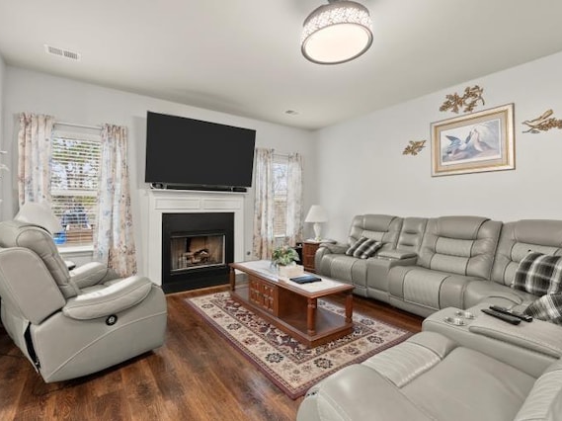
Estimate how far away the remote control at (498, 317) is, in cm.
153.0
